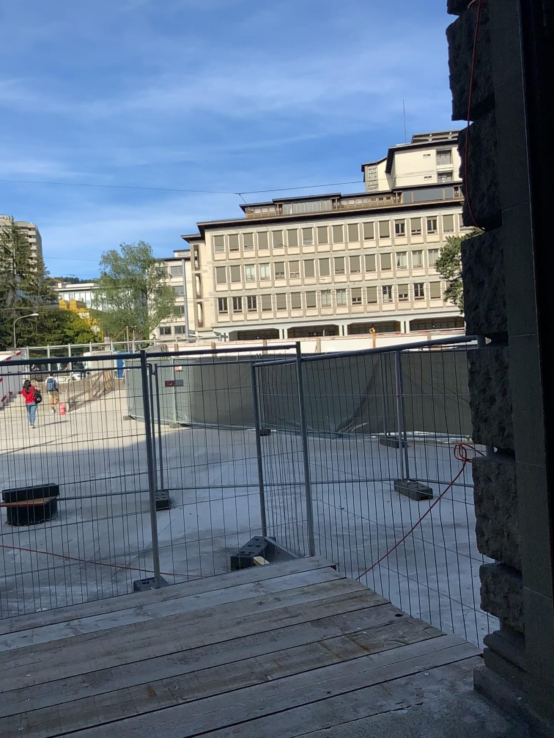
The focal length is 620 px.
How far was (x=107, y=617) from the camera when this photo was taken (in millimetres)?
4008

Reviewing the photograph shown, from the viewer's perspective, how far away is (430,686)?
115 inches

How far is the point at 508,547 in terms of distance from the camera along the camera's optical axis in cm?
264

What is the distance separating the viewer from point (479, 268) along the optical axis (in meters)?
2.69

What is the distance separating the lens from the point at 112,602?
4281 millimetres

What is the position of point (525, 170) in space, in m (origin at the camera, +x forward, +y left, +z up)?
(2.18, -0.89, 0.68)

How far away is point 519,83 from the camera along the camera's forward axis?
209cm

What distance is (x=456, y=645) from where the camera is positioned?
3301 millimetres

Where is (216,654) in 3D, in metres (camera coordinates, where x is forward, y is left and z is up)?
(3.39, 0.33, -1.62)

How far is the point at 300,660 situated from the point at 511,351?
198cm

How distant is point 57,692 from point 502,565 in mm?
2268

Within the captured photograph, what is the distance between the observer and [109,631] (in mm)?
3781

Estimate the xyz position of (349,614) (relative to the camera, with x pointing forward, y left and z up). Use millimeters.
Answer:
(3859, -460, -1589)

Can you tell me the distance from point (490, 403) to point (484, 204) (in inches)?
33.5

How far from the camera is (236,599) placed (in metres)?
4.17
